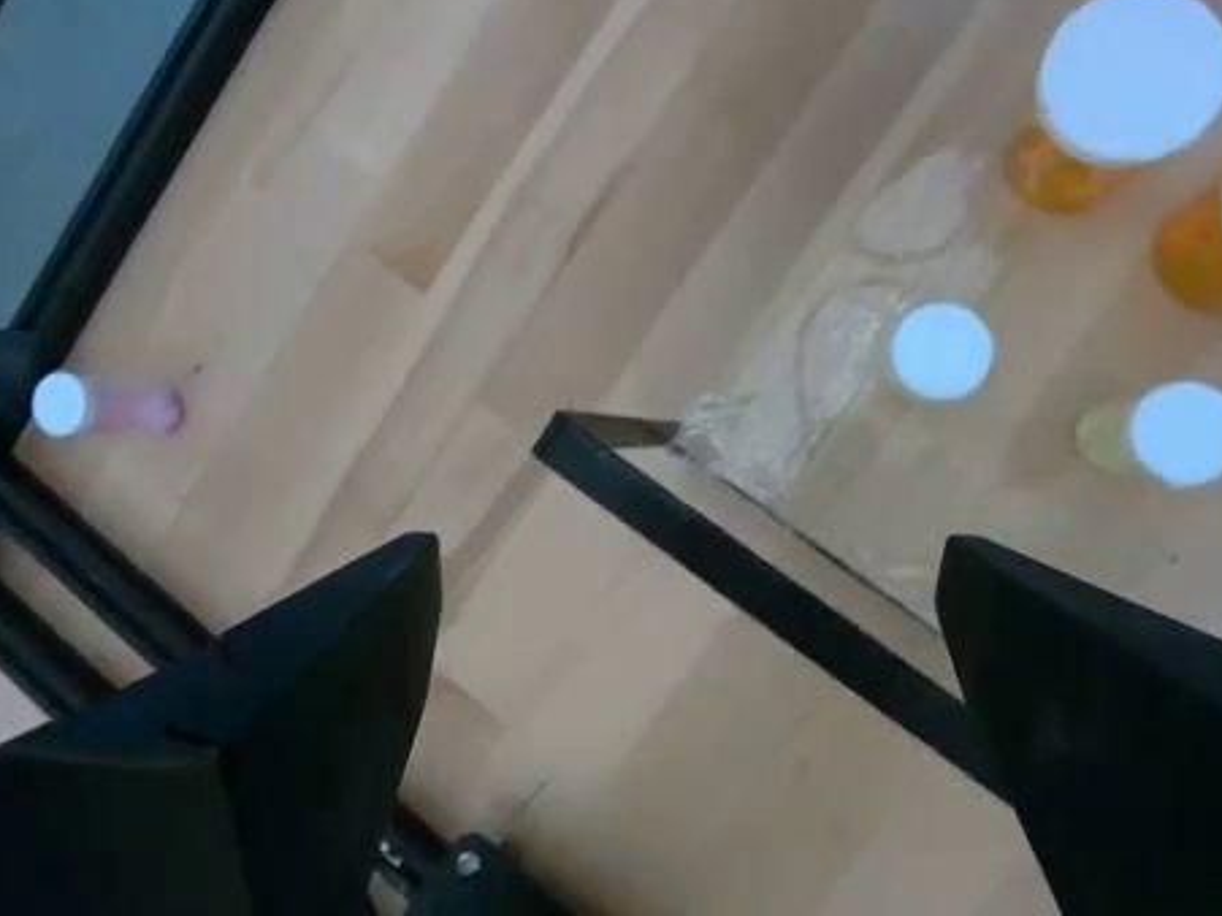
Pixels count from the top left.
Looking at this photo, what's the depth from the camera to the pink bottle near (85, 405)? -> 360 mm
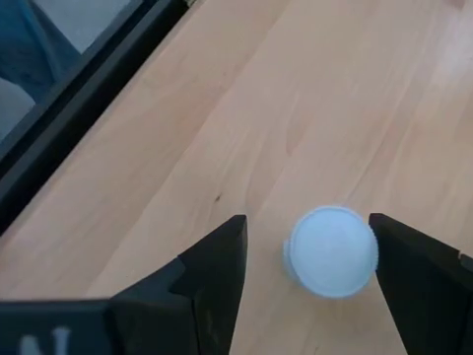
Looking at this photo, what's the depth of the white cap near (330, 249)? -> 91 mm
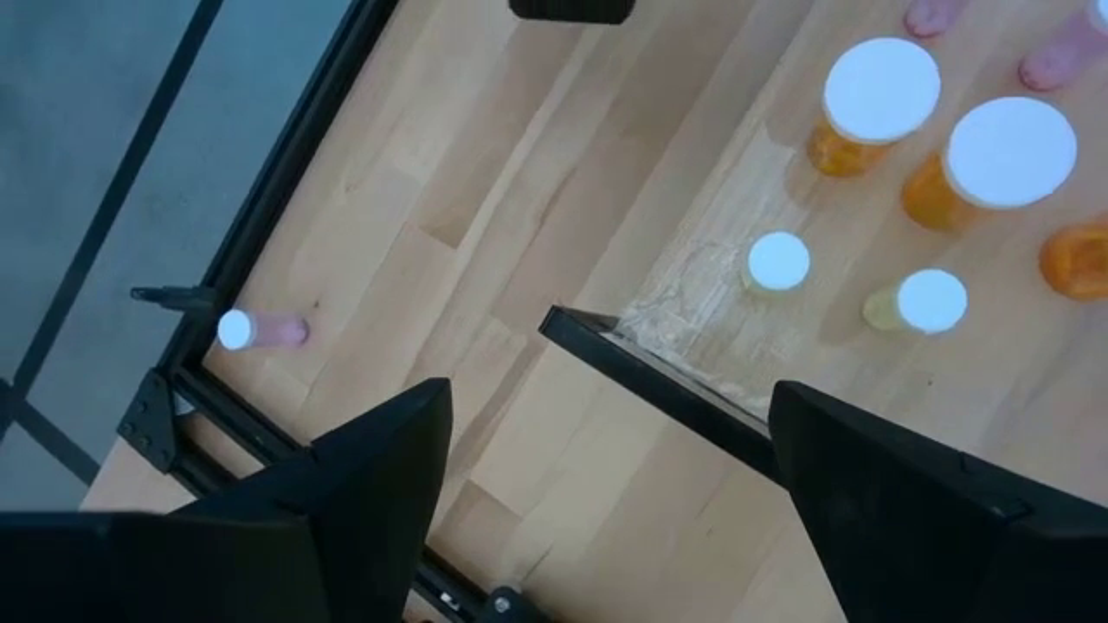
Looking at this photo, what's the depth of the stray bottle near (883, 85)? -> 242 mm
